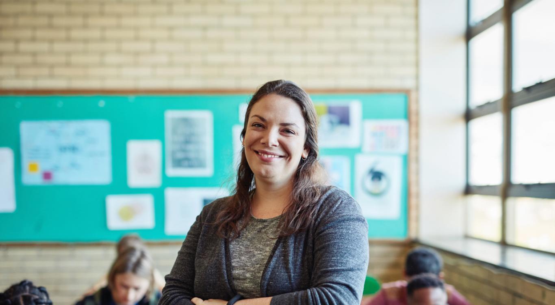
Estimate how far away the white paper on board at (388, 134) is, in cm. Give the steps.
Opposite edges: (362, 136), (408, 136)
Physical size ≈ 36.7 cm
Size in pixels = 408 - 362 = 46 px
Focal length ≈ 480 px
Distance from the camera = focal length * physical size / size in pixels = 480 * 36.7 / 46 = 383.0 cm
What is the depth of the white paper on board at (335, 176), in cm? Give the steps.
Opposite edges: (346, 156), (346, 192)
Physical size ≈ 29.1 cm
Size in pixels = 192 - 156 = 36 px
Distance from the camera = focal length * physical size / size in pixels = 480 * 29.1 / 36 = 388.0 cm
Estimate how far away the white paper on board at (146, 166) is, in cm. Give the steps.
Opposite edges: (144, 139), (144, 188)
Physical size ≈ 38.6 cm
Size in pixels = 188 - 139 = 49 px
Distance from the camera = focal length * physical size / size in pixels = 480 * 38.6 / 49 = 378.1 cm
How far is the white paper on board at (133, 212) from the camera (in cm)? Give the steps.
Opposite edges: (106, 212), (154, 212)
Physical size ≈ 38.9 cm
Size in pixels = 154 - 106 = 48 px
Distance from the camera = focal length * physical size / size in pixels = 480 * 38.9 / 48 = 389.0 cm
